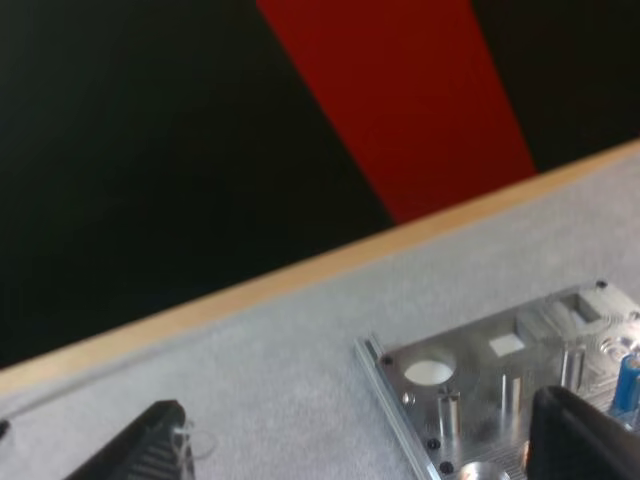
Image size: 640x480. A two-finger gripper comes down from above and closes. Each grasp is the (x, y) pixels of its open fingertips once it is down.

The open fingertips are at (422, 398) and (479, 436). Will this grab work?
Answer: Yes

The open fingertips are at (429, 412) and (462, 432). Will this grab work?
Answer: Yes

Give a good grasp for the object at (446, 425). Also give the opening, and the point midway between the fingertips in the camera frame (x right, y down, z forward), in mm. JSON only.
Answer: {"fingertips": [[425, 419], [474, 418]], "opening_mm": 38, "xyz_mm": [92, 132, 481]}

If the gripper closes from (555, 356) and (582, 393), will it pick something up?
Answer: Yes

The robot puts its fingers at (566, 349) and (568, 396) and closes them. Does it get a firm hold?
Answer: Yes

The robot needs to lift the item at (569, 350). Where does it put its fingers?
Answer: [[544, 375], [597, 370]]

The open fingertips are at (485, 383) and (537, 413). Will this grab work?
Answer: Yes

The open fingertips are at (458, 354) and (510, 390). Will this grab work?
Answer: No

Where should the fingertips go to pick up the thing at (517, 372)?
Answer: [[481, 412], [539, 380]]

